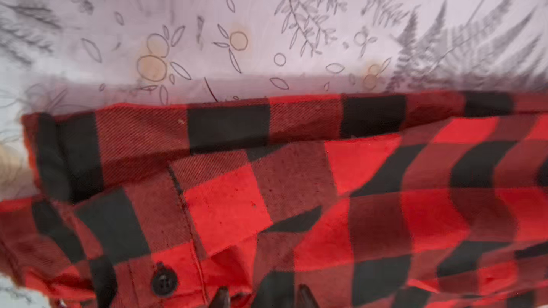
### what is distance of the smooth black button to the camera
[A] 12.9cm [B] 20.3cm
A

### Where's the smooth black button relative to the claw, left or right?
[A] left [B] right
A

